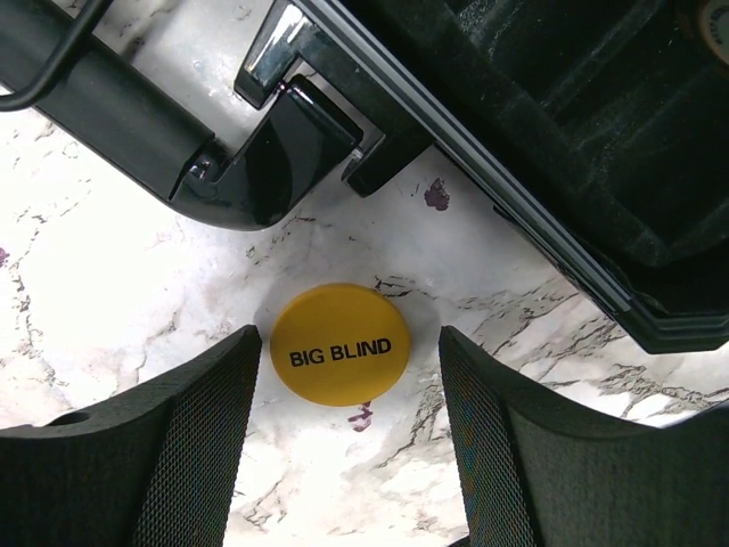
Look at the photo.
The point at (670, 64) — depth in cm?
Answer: 11.0 centimeters
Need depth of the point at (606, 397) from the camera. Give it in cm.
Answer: 17.2 centimeters
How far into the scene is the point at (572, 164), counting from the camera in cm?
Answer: 9.2 centimeters
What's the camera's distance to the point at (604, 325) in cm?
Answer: 15.9 centimeters
